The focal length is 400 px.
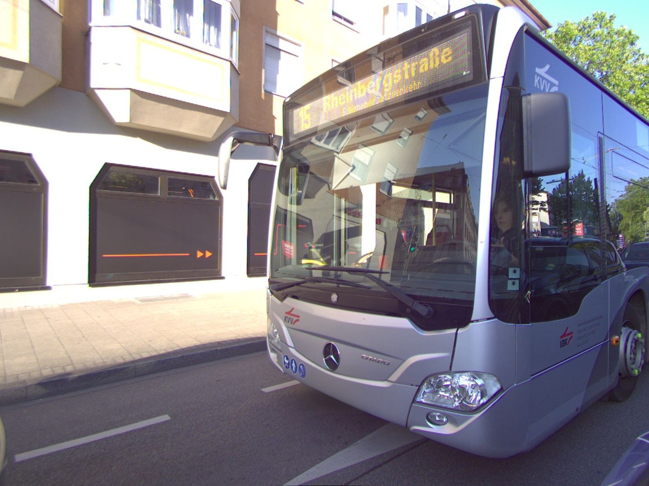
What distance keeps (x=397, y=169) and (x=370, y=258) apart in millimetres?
768

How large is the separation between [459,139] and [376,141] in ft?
2.40

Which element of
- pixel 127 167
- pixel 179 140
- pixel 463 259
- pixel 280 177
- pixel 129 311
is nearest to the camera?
pixel 463 259

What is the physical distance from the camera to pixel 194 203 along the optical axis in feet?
31.6

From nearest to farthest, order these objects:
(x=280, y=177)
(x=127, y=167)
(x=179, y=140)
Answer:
(x=280, y=177)
(x=127, y=167)
(x=179, y=140)

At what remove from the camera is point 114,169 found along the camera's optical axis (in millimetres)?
8445

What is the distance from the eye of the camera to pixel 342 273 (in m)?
3.10

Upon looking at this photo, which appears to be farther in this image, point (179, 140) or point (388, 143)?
point (179, 140)

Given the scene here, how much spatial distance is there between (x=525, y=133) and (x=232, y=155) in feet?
8.29

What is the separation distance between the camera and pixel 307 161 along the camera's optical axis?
4.06m

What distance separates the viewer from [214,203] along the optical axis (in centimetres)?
995

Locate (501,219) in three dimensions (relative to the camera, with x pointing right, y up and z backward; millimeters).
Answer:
(996, 127, -2263)

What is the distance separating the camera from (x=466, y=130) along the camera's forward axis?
2587 mm

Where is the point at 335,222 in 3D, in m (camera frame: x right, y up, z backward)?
(0.13, 0.23, -4.72)

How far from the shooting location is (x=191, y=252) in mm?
9595

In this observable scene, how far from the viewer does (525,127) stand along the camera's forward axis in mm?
2368

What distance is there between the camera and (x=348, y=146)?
133 inches

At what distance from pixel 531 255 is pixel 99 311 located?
23.3 feet

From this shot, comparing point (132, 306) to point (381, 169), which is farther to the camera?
point (132, 306)

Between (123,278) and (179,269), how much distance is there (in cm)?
124

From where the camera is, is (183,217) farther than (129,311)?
Yes

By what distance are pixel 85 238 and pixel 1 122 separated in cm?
239

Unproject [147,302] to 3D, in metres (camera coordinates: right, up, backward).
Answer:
(-3.55, -1.15, -8.13)
